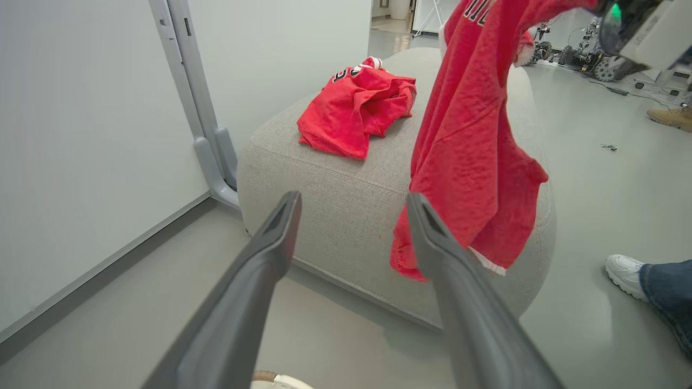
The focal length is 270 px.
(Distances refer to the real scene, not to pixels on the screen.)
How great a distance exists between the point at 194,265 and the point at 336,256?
39.7cm

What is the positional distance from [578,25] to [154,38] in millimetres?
3880

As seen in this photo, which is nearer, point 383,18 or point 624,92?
point 624,92

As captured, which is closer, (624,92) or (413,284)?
(413,284)

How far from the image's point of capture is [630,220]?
819mm

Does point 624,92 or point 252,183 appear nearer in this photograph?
point 252,183

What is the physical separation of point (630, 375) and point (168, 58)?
3.707ft

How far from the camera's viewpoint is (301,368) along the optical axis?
1.559 ft

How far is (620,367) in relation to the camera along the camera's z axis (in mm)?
470

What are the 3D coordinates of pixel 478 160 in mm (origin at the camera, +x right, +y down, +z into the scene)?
(118, -23, 233)

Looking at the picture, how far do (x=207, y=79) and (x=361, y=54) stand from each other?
895 mm

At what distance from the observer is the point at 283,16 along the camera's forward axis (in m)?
0.793

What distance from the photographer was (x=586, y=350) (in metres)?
0.500

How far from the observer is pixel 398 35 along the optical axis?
3.785 m

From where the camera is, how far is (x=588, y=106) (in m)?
1.725

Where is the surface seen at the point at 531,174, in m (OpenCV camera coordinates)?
(0.178, -0.011, 0.250)

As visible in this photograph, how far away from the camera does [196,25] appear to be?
1.897 feet

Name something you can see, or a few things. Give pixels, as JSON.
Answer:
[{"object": "loose cable", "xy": [621, 91]}]
